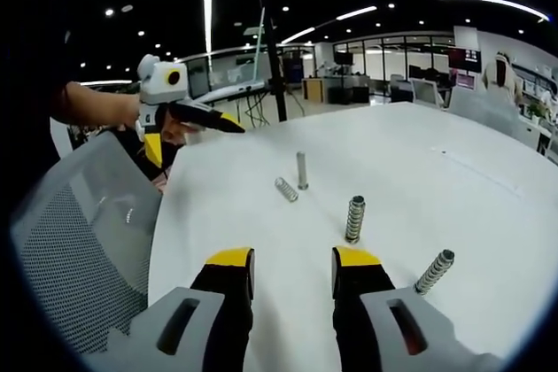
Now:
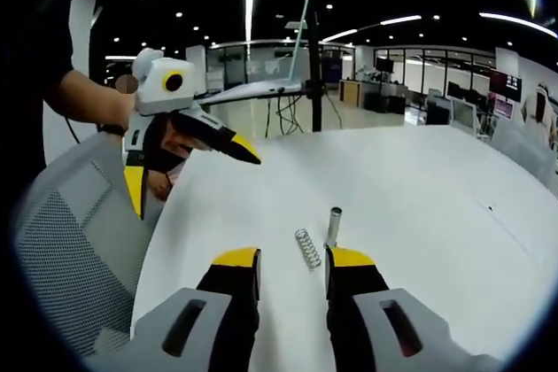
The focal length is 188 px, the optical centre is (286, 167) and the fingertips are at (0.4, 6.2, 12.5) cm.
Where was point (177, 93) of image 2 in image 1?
[176, 86]
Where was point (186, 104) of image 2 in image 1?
[182, 95]
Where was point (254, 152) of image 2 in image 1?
[240, 125]
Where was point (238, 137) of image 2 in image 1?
[226, 114]
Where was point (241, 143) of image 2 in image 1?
[228, 118]
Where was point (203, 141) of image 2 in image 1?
[196, 123]
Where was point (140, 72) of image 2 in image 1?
[145, 72]
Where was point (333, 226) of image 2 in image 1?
[301, 169]
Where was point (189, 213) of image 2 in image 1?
[187, 205]
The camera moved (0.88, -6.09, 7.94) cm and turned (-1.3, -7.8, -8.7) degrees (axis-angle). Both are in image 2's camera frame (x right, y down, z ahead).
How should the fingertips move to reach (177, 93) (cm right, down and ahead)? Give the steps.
In image 1: (176, 86)
Lens distortion: too large to triangulate
Depth ~ 18.3 cm
Right of the camera ~ -12.8 cm
Down from the camera ~ -8.7 cm
Offset = (right, down, depth) - fingertips = (-12.8, -8.7, 18.3) - (0.4, 6.2, 12.5) = (-13.2, -14.9, 5.8) cm
Between the fingers? no
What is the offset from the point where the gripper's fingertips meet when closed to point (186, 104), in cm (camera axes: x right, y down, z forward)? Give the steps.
In image 1: (182, 95)
Lens distortion: too large to triangulate
Depth ~ 20.8 cm
Right of the camera ~ -12.8 cm
Down from the camera ~ -8.1 cm
Offset = (right, down, depth) - fingertips = (-12.8, -8.1, 20.8) - (0.4, 6.2, 12.5) = (-13.2, -14.3, 8.3) cm
Between the fingers? no
